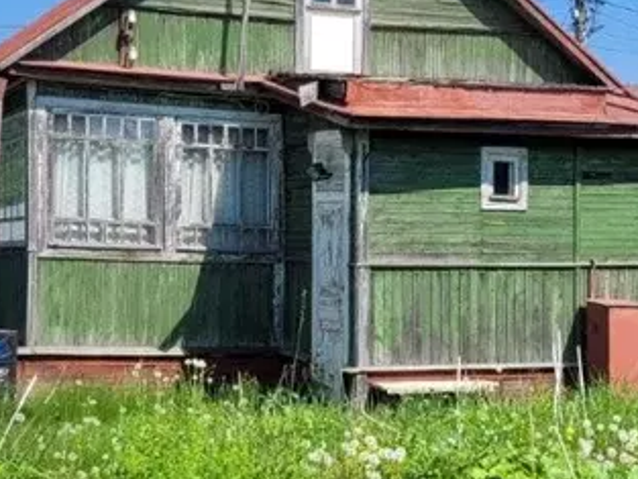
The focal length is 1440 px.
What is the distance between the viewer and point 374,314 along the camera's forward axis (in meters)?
14.9

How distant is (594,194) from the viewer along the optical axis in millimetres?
16198

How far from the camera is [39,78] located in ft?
52.1

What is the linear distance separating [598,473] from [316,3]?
446 inches

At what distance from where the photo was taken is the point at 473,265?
15.4 metres

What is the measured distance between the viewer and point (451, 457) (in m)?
7.52

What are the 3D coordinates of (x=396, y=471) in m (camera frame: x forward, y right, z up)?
(7.99, 0.43, -1.29)

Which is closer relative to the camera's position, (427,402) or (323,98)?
(427,402)

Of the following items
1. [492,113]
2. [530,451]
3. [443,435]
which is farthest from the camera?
[492,113]

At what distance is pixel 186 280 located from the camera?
1657cm

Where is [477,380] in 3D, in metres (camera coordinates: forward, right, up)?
(15.29, 1.70, -1.50)

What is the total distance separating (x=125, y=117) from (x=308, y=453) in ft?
27.9

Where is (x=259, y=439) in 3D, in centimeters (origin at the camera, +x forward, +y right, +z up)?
(951, -39, -132)

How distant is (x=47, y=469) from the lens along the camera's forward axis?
8829 millimetres

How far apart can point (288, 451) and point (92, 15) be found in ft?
29.1

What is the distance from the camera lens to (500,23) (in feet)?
59.6

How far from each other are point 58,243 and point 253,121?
275cm

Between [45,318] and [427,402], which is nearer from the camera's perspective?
[427,402]

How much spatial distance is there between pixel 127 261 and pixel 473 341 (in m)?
4.01

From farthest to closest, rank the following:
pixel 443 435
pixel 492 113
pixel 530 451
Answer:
pixel 492 113 > pixel 443 435 > pixel 530 451

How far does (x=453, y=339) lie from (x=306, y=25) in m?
4.42

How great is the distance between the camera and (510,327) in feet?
51.3

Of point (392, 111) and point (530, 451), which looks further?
point (392, 111)
